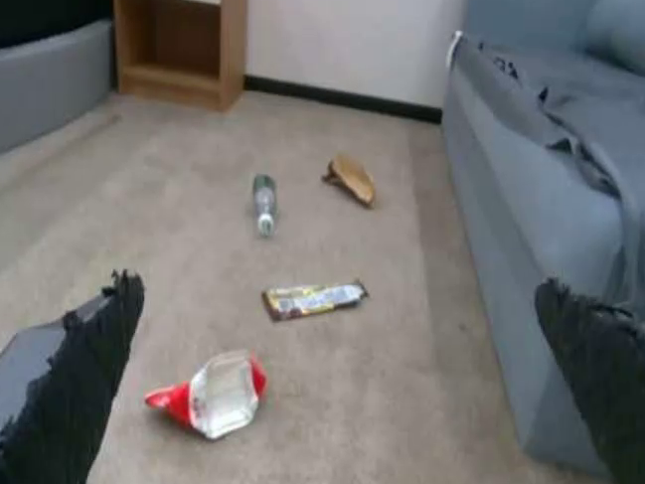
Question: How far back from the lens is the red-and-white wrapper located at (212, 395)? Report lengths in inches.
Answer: The camera is 25.1 inches from the red-and-white wrapper located at (212, 395).

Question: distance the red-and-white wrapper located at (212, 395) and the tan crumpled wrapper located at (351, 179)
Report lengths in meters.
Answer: Around 0.759 meters.

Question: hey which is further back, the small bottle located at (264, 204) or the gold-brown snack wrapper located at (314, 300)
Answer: Looks like the small bottle.

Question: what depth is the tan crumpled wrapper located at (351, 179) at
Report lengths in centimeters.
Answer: About 127.6 centimeters from the camera.

